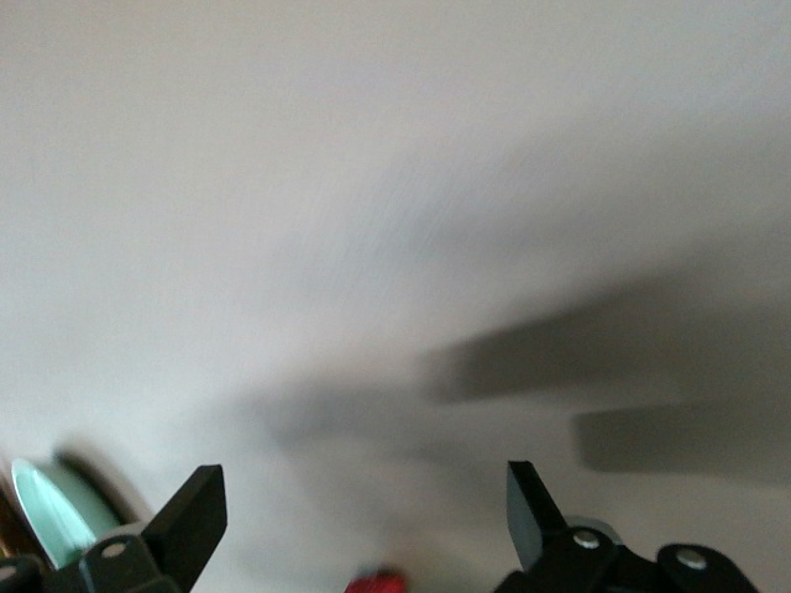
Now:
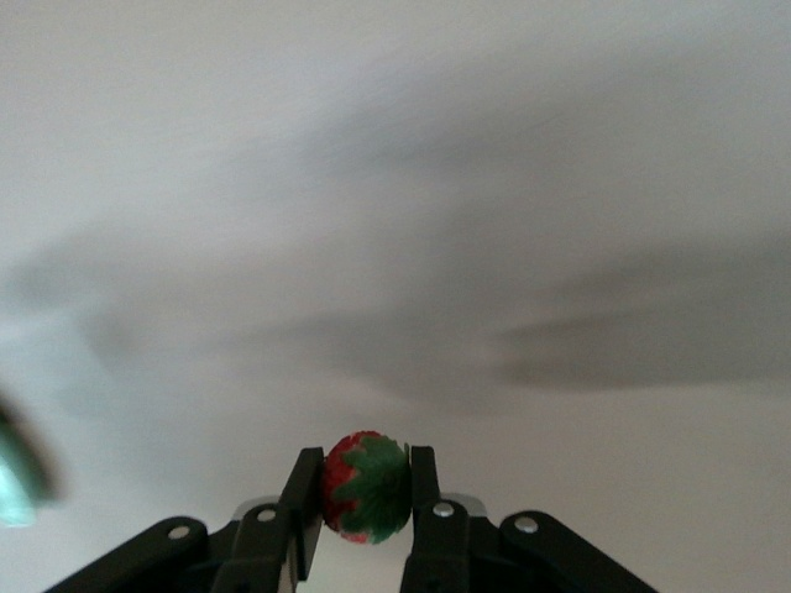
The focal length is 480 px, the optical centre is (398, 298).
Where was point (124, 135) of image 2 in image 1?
[255, 100]
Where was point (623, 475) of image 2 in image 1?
out of view
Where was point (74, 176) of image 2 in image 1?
[189, 179]
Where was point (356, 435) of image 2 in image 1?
moved
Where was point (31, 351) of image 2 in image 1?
[133, 422]
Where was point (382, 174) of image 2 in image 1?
[729, 26]
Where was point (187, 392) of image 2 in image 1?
[323, 467]
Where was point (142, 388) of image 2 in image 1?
[262, 464]
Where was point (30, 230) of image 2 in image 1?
[136, 267]
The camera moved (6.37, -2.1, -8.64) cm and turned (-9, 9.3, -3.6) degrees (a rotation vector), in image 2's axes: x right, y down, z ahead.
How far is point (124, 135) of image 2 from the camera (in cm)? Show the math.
Same point in image 1: (255, 100)
Lens distortion: small
With the camera's turn undone = (255, 100) rotated by (9, -9.3, 3.6) degrees = (165, -26)
Parallax in y = -26 - 135 = -161 px
Pixels from centre = -26 - 298 = -324 px
Depth = (focal length * move down - pixels from centre * move ahead) / parallax = (480 * (-2.1) - (-324) * (-8.64)) / (-161) = (-1008 - 2799.36) / (-161) = -3807.36 / (-161) = 23.6 cm
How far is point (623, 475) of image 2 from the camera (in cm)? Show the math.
Same point in image 1: out of view, so can't triangulate
Depth ≈ 19.9 cm
